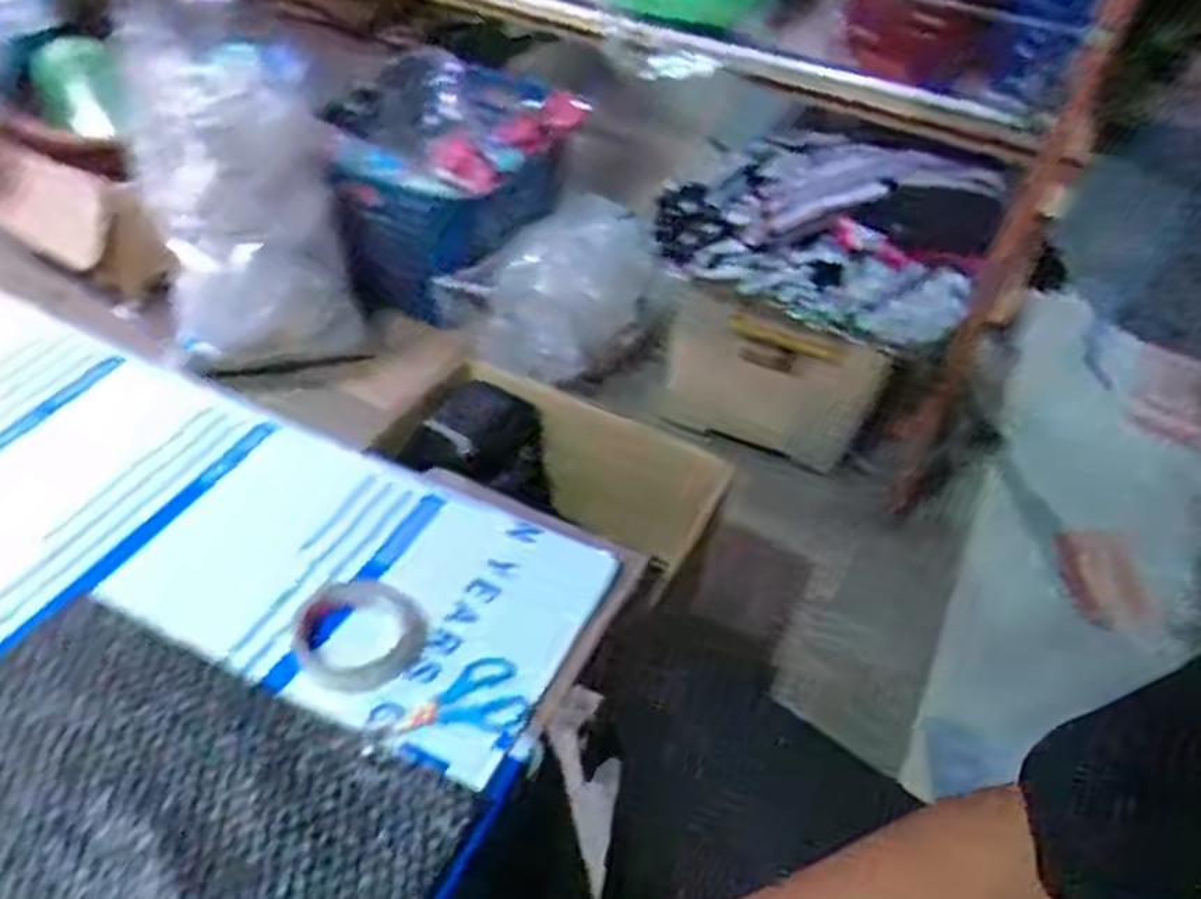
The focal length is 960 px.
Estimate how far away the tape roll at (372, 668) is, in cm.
71.4
